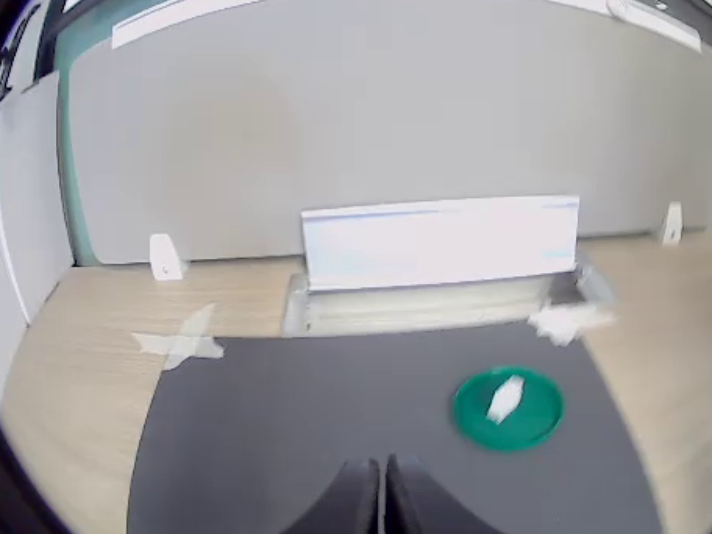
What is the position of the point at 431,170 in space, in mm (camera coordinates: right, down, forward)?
(77, -98, 447)

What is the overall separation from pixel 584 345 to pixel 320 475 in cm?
25.3

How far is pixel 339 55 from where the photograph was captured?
383 mm

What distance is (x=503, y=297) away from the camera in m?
0.52

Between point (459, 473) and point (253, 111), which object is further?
point (253, 111)

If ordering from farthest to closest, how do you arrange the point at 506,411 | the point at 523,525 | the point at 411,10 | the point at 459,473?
the point at 411,10 > the point at 506,411 > the point at 459,473 > the point at 523,525

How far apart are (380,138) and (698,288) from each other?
432mm

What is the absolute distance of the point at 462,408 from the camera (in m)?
0.31

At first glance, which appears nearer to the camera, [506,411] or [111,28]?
[506,411]

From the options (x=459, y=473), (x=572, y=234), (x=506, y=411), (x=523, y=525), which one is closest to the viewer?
(x=523, y=525)

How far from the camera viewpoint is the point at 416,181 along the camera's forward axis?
0.45 metres

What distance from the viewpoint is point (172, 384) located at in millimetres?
347

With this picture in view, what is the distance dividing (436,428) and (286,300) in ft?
0.73

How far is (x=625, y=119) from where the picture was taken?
402 mm

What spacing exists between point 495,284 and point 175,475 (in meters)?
0.43

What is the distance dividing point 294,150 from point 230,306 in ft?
0.58

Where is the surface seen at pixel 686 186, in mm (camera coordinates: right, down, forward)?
(460, -104, 440)

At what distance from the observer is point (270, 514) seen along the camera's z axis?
232 mm

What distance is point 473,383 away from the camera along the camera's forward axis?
1.073 ft

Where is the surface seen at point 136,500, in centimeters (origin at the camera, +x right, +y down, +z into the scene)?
(-18.1, 18.9, 21.8)

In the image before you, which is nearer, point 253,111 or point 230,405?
point 230,405

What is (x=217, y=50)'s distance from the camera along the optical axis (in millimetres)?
376

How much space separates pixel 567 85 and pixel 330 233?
306 millimetres
